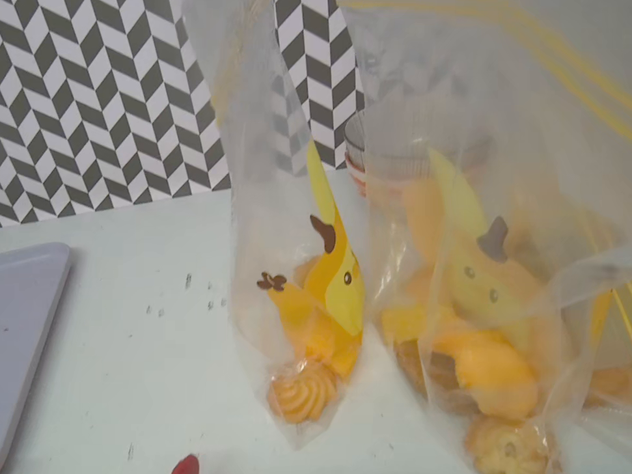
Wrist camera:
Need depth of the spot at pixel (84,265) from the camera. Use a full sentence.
The spot at pixel (84,265) has a depth from the camera of 372 millimetres.

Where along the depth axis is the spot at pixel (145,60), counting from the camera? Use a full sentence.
Seen from the camera, the spot at pixel (145,60) lies at a depth of 441 millimetres.

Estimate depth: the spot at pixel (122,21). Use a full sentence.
Looking through the camera, the spot at pixel (122,21) is about 423 millimetres away.

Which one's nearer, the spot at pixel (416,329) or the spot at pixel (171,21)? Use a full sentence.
The nearer to the camera, of the spot at pixel (416,329) and the spot at pixel (171,21), is the spot at pixel (416,329).

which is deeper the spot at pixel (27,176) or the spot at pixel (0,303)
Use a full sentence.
Depth comparison of the spot at pixel (27,176) and the spot at pixel (0,303): the farther is the spot at pixel (27,176).

